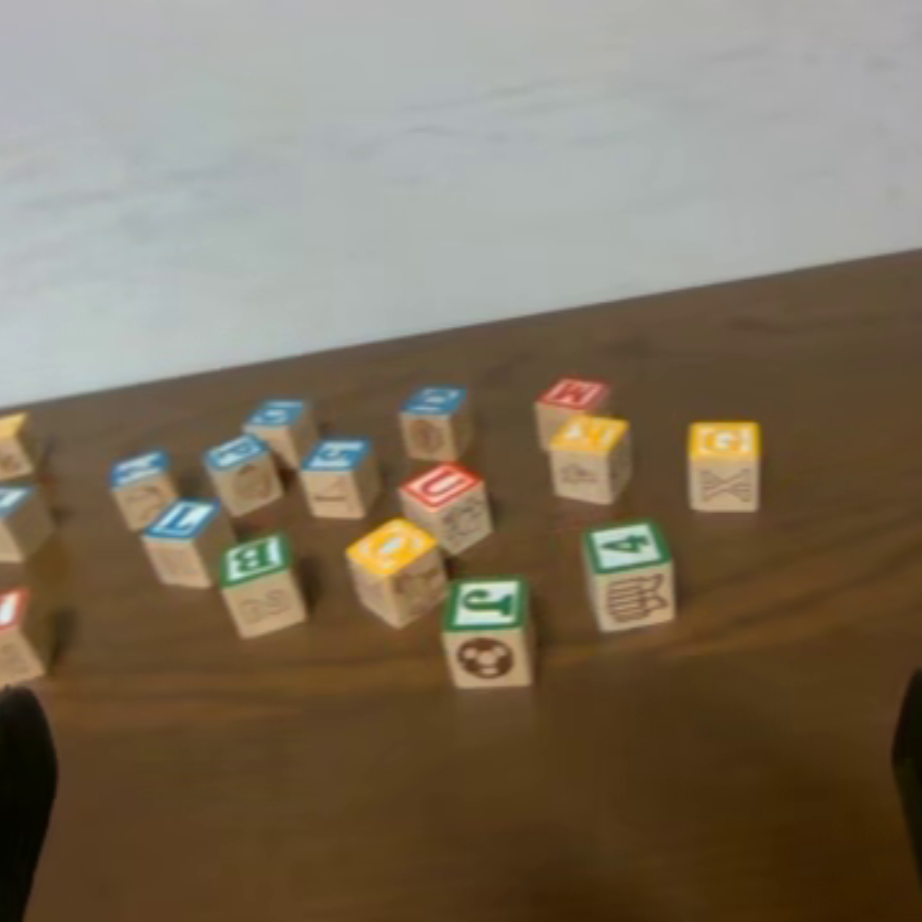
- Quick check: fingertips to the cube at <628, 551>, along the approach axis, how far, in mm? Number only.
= 211
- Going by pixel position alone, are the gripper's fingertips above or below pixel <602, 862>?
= above
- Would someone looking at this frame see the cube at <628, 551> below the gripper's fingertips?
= no
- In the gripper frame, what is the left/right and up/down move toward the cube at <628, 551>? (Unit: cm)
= 6.6 to the right / 9.9 down
